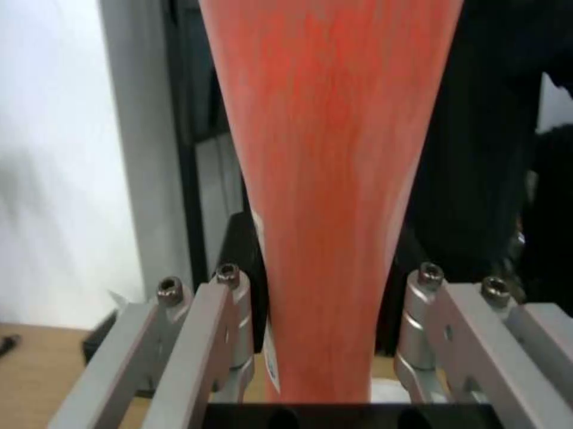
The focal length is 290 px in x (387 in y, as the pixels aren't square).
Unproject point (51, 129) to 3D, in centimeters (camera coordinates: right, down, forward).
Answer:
(-57.1, -15.5, 70.2)

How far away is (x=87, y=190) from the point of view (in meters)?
0.724

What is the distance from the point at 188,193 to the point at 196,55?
322 millimetres

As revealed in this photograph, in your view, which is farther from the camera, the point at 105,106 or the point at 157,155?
the point at 157,155

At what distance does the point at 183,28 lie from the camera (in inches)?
22.28

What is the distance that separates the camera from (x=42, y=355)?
751 mm

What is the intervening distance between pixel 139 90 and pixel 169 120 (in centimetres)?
11.9

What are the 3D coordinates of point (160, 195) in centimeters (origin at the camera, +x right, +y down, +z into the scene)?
(-35.7, -3.9, 82.4)

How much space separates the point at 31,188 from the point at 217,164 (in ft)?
1.742

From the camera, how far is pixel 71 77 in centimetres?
66.0

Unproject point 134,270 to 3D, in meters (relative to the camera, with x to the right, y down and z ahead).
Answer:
(-0.394, 0.110, 0.754)

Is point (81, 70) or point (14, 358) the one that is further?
point (14, 358)

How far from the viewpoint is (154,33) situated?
0.778m

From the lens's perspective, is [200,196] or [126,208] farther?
[200,196]

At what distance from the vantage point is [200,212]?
859 mm

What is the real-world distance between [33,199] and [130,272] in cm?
29.3

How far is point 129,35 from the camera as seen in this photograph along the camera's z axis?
69.8 centimetres

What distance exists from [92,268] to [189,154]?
1.141 ft

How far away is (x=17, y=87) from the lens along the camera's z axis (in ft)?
2.261

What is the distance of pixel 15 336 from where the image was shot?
0.798 meters

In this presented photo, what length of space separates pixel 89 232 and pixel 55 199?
10.8 centimetres
